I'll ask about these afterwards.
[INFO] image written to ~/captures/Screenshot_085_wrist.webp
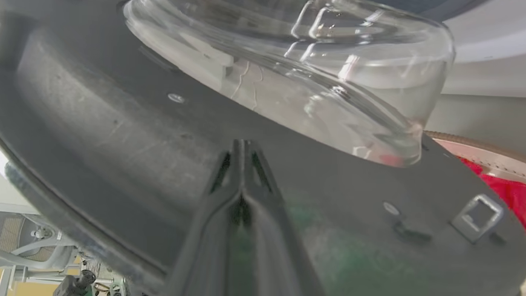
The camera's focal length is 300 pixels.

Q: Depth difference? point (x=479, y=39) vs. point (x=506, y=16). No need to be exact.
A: Around 6 cm, I think.
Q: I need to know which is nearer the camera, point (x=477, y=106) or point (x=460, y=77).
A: Point (x=460, y=77) is nearer.
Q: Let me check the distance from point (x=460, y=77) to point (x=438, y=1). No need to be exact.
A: 19 cm
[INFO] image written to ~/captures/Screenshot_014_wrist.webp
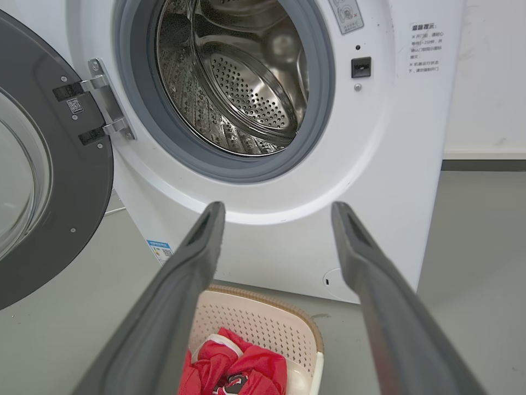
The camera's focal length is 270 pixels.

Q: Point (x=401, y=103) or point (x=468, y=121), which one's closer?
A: Point (x=401, y=103) is the nearer one.
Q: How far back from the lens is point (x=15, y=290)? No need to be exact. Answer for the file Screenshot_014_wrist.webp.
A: Roughly 43 cm from the viewpoint.
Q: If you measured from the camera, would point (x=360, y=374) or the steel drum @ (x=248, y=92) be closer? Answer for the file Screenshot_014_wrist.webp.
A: Point (x=360, y=374), I think.
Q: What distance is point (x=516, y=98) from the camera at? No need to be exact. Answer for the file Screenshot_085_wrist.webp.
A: Somewhere near 54 cm.
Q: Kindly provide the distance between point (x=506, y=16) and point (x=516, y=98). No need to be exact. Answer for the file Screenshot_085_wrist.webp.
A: It comes to 32 cm.
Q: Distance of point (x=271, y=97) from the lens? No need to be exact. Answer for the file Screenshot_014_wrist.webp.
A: Its depth is about 77 cm.
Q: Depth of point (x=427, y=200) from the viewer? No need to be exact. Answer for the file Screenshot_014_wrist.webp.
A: Approximately 36 cm.
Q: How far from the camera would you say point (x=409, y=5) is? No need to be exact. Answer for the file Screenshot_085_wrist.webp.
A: 34 cm, roughly.
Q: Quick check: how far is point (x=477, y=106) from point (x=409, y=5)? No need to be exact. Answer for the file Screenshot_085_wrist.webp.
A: About 35 cm, straight-line.
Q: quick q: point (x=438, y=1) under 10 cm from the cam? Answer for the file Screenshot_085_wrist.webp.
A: No
